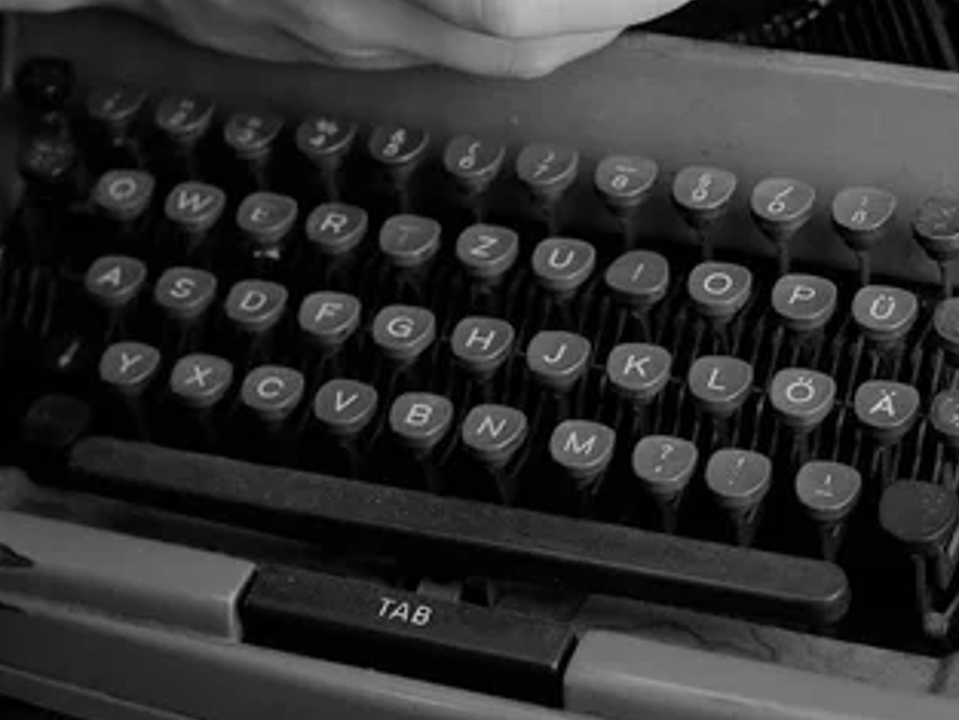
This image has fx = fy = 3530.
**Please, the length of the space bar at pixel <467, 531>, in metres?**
It's about 0.183 metres long.

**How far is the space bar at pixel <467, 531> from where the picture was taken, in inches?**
32.3 inches from the camera.

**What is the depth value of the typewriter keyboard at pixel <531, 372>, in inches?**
Looks like 32.4 inches.

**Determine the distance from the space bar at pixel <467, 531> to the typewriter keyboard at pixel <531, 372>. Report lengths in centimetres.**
About 4.0 centimetres apart.

